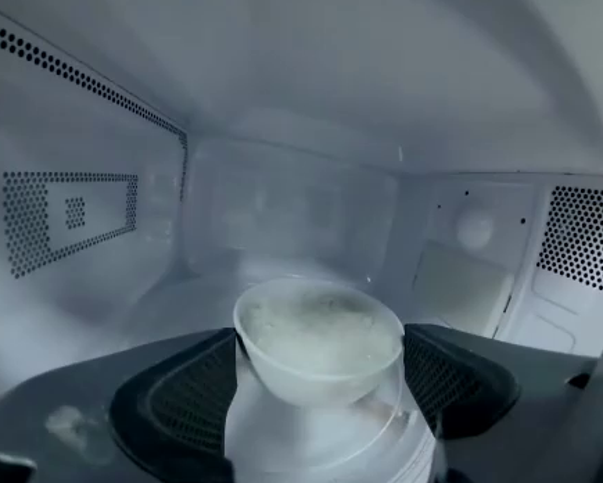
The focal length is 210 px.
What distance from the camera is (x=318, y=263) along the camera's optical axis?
27.5cm

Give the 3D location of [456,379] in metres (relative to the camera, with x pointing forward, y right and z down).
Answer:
(0.052, 0.049, 0.046)

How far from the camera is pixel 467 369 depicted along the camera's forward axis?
4.8 centimetres

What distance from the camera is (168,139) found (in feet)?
0.613

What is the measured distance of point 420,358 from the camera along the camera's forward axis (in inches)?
2.84

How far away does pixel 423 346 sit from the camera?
7.1 cm

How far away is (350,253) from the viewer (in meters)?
0.281

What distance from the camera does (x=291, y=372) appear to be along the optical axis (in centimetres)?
7.0

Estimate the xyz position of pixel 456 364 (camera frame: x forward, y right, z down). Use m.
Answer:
(0.052, 0.049, 0.041)

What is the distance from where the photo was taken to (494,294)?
13.7 cm

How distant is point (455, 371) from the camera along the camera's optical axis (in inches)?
2.07
